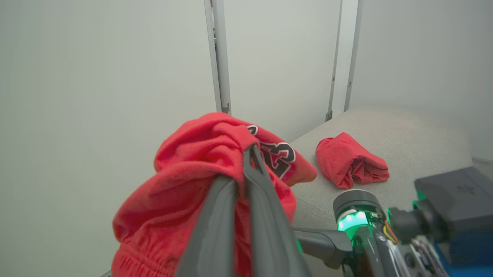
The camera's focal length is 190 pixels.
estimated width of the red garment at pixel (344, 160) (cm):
11.5
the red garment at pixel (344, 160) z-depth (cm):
45.6
